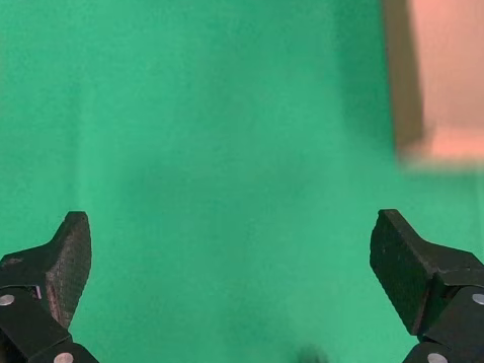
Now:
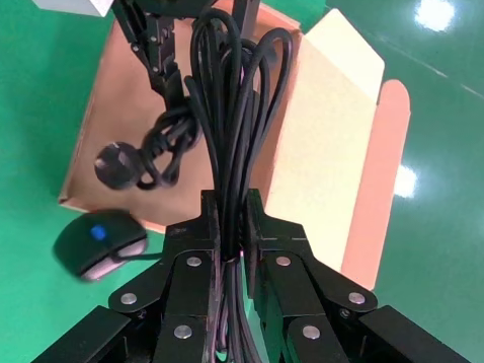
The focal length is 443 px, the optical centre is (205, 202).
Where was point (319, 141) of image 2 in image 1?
out of view
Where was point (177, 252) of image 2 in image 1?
on the gripper
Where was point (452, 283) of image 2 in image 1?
out of view
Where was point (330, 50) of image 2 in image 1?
out of view
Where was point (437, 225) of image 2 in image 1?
out of view
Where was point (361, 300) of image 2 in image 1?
on the gripper
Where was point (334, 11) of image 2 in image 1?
out of view
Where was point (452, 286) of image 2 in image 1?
out of view
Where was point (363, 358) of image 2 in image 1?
on the gripper
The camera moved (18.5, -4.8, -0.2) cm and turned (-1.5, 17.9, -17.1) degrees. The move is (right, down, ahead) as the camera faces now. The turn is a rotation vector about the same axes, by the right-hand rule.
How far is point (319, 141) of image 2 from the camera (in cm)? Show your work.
Same point in image 1: out of view, so can't triangulate
Depth ≈ 51.1 cm
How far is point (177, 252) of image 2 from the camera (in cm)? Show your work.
Same point in image 1: it moves with the camera, so can't triangulate
Depth ≈ 12.0 cm
